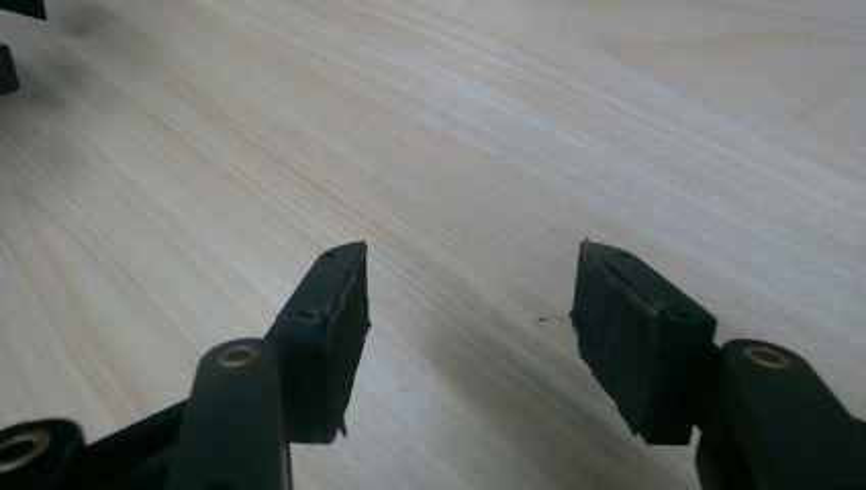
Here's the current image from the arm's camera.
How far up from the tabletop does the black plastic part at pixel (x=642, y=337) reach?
around 4 centimetres
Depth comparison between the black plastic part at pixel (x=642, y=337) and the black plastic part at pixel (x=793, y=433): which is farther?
the black plastic part at pixel (x=642, y=337)
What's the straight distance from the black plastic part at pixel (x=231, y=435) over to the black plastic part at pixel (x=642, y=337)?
around 7 centimetres
